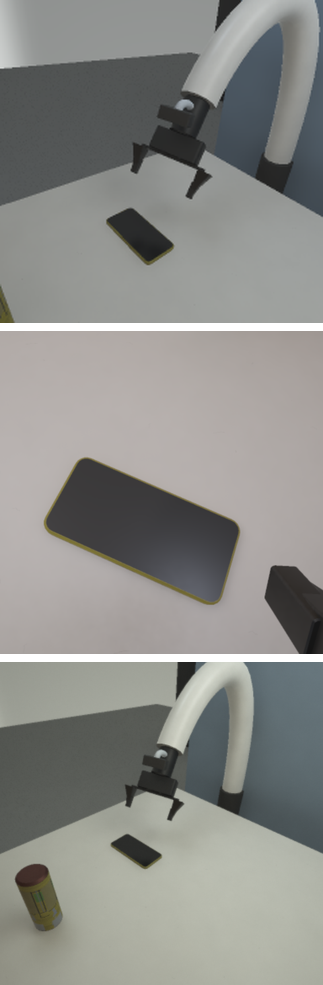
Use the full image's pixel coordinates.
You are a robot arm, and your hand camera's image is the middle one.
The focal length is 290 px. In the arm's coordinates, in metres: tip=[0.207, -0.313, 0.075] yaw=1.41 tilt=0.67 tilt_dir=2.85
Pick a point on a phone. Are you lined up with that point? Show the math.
Phone: pixel (144, 529)
Going straight down, the gripper lands at: (117, 586)
Error right in the image ≈ 0.018 m
Error up in the image ≈ 0.041 m
Image right, in the arm's axes = (cos(yaw), sin(yaw)) = (cos(1.41), sin(1.41)) = (0.160, 0.987)
Image up, in the arm's axes = (-sin(yaw), cos(yaw)) = (-0.987, 0.160)
Move = error right × image right + error up × image up = 0.018 × (0.160, 0.987) + 0.041 × (-0.987, 0.160) = (-0.038, 0.024) m
Target = tip + move = (0.207, -0.313) + (-0.038, 0.024) = (0.169, -0.289) m
Length of the move = √((-0.038)² + 0.024²) = 0.045 m
Lined up (within 0.02 m)? 0.045 ≥ 0.02, so no
